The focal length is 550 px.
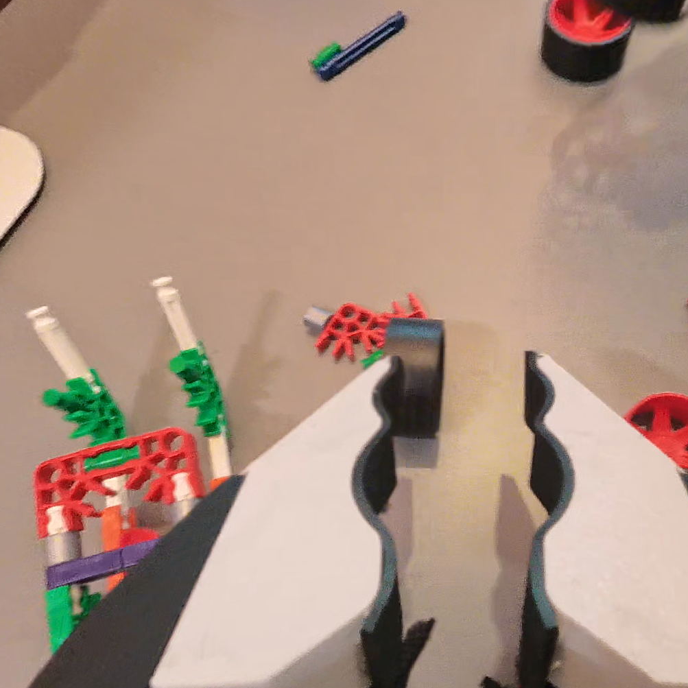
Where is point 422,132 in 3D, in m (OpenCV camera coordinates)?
(0.042, -0.099, 0.276)

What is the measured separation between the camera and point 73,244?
0.284 metres

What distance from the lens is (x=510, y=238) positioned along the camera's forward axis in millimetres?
242

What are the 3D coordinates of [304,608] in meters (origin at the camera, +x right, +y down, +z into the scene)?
(-0.005, 0.034, 0.070)

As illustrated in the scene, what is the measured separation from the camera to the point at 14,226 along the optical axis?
29.4 centimetres

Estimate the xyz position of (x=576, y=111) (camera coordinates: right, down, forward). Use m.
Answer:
(0.115, -0.111, 0.265)

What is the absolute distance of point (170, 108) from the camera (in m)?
0.310

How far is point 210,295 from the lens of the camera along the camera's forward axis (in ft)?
0.849

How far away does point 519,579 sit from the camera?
179 mm

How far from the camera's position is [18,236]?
29.1cm

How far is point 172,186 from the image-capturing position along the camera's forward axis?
28.9cm

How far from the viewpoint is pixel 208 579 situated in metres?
0.077
